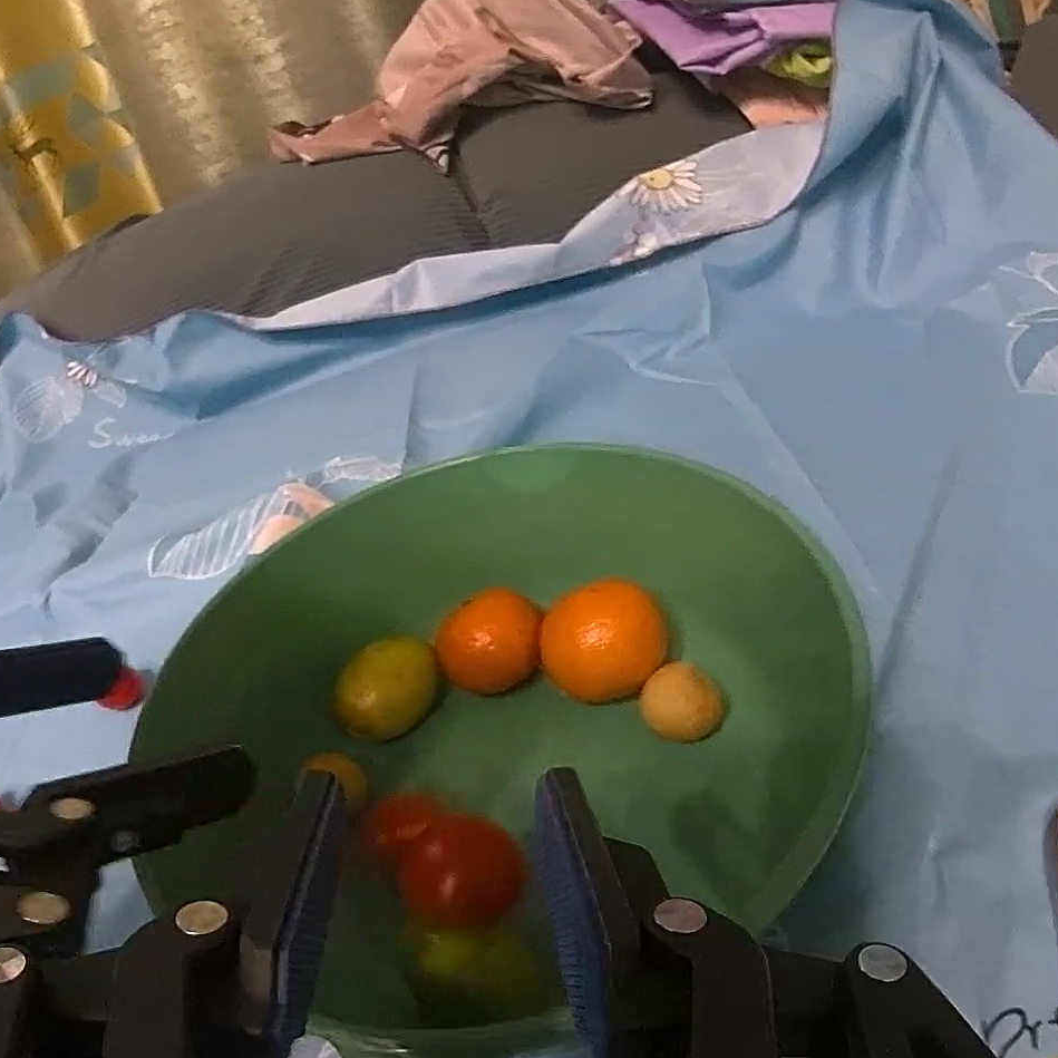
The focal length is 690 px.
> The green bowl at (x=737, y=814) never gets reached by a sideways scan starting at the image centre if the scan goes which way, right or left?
Left.
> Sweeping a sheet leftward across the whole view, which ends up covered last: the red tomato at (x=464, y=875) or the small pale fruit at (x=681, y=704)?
The red tomato.
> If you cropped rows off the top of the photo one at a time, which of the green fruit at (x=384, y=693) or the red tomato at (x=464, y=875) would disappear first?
The green fruit.
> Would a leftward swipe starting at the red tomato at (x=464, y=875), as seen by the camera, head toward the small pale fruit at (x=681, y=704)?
No.
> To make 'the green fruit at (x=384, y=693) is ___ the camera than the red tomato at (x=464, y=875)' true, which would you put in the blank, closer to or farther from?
Farther from.
